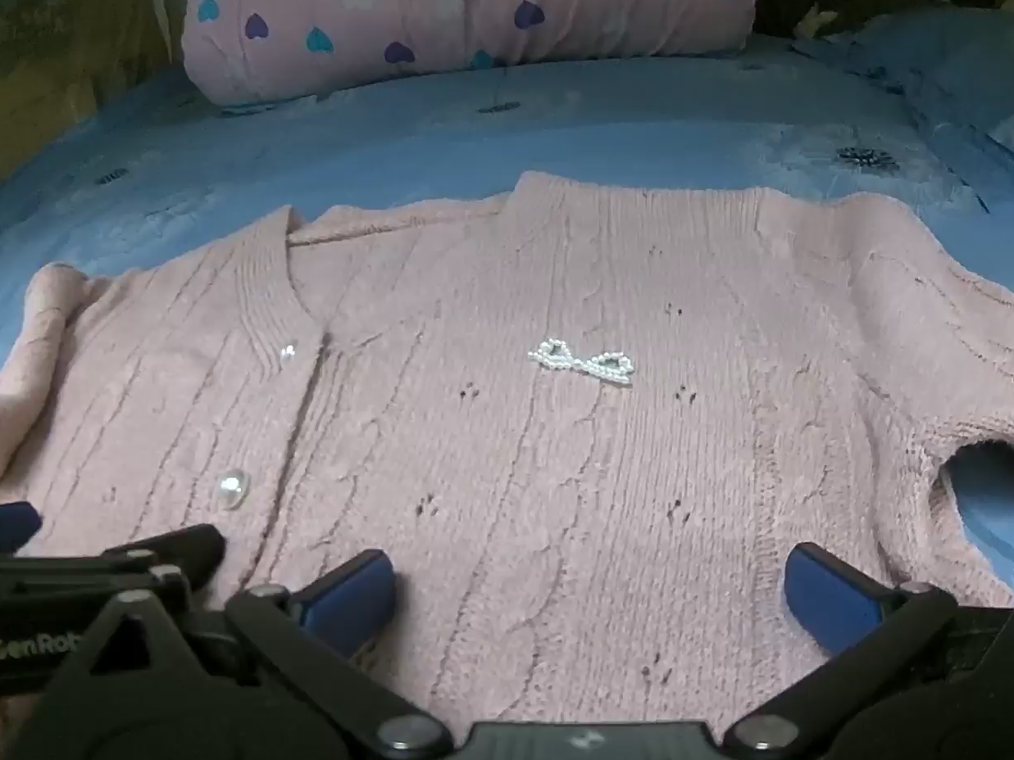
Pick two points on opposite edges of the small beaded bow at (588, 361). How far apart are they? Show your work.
Physical size ≈ 3.8 cm
Endpoints: (533, 349), (633, 372)
Size in the image = √((633 - 533)² + (372 - 349)²) = 103 px
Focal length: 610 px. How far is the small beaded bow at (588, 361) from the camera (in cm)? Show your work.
Depth = focal length × physical size / size in the image = 610 × 3.8 / 103 = 22.5 cm
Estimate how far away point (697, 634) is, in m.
0.127
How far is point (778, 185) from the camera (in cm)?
32.8
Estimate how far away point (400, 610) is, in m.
0.138
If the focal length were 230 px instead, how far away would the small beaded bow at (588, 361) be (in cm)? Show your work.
Depth = focal length × physical size / size in the image = 230 × 3.8 / 103 = 8.5 cm
